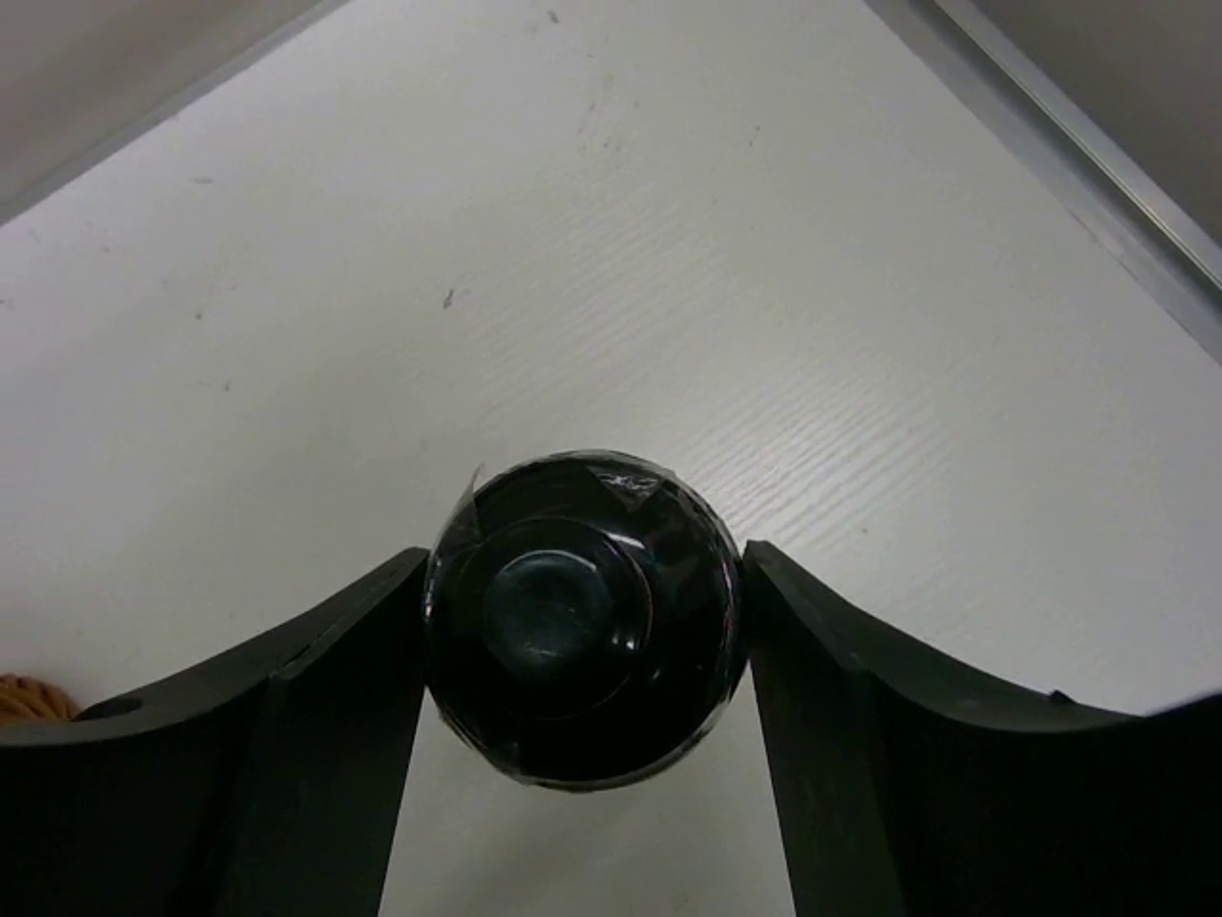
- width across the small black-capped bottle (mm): 51
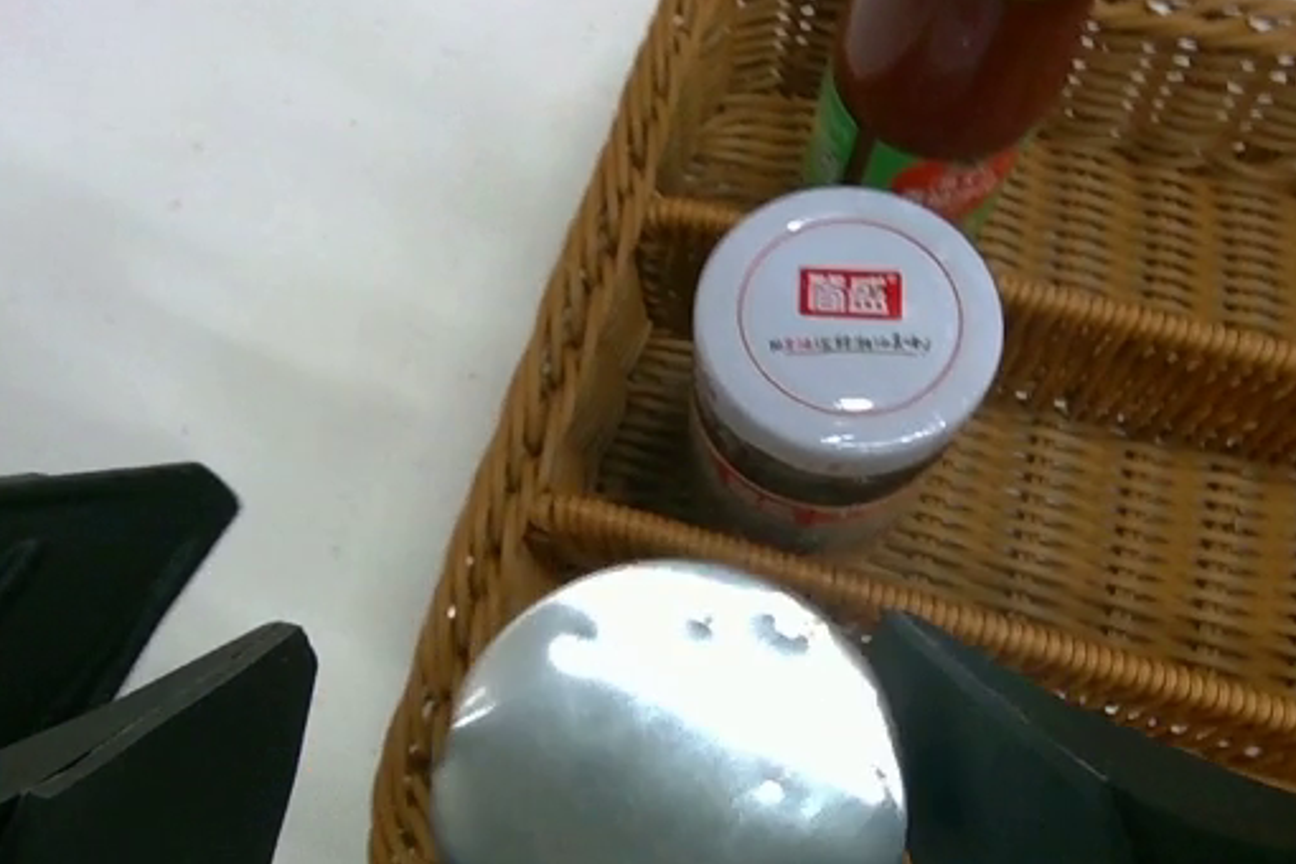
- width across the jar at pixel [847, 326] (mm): 58
